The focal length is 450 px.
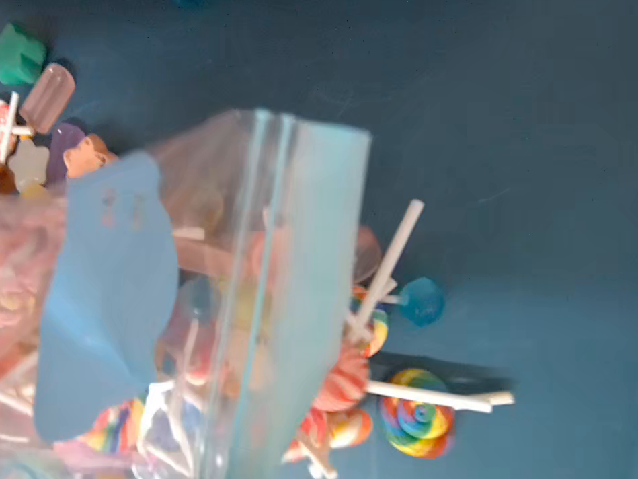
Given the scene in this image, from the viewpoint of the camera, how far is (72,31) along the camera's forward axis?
18.2 cm

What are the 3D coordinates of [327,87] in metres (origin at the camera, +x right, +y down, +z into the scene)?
(0.001, -0.049, 0.172)

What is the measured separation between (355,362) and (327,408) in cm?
1.7

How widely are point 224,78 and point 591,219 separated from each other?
0.128 meters

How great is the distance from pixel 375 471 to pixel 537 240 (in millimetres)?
89

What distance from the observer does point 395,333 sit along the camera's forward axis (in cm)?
16.7

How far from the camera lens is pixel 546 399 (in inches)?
6.42

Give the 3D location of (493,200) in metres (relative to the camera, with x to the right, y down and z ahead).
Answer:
(0.053, -0.010, 0.166)

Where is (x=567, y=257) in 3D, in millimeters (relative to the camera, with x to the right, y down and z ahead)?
(73, 6, 164)

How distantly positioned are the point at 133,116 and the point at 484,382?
0.521ft

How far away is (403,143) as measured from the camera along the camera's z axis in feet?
0.555

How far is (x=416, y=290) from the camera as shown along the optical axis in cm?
16.5

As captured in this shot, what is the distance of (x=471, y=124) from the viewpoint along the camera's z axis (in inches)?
6.60

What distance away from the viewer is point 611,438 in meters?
0.162

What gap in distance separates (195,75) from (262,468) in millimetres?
140

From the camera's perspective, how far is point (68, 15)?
18.3 centimetres

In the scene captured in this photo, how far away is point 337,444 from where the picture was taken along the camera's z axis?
157mm

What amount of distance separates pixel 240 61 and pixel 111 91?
56 millimetres
